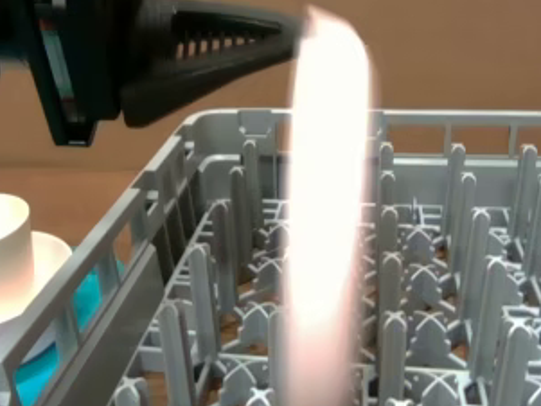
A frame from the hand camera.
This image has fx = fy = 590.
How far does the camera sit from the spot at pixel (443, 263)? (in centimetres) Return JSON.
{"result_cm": 42.9}
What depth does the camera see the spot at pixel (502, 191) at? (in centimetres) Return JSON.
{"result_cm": 45.4}
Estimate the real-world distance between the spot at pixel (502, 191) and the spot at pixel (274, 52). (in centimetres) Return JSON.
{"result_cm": 30.5}
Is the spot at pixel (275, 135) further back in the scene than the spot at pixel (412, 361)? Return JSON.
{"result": true}
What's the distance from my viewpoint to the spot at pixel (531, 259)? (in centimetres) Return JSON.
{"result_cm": 40.7}
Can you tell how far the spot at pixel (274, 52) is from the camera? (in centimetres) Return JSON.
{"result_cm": 21.1}
